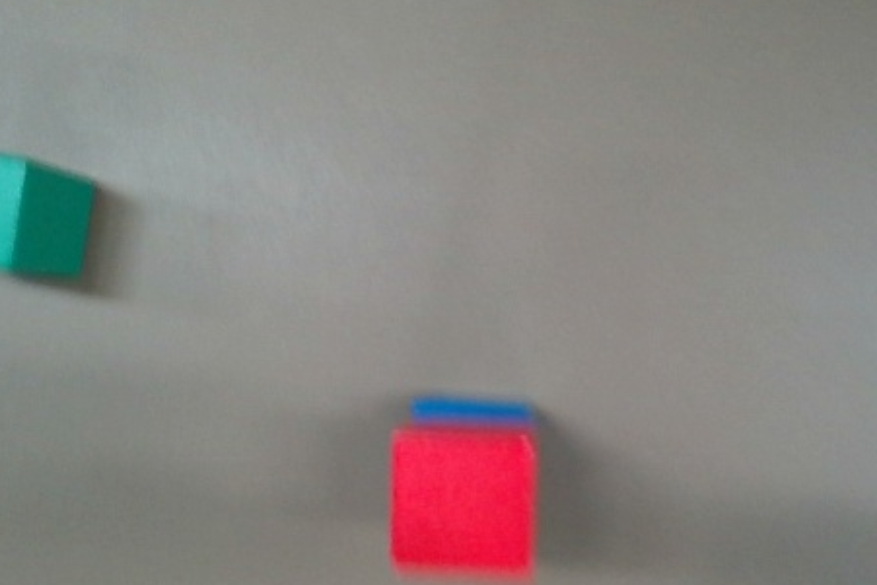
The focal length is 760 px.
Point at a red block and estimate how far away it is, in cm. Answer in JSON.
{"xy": [463, 500], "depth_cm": 26.6}
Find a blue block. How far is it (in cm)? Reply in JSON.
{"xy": [475, 409], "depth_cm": 33.7}
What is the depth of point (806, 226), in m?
0.342
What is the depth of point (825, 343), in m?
0.343
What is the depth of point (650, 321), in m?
0.350
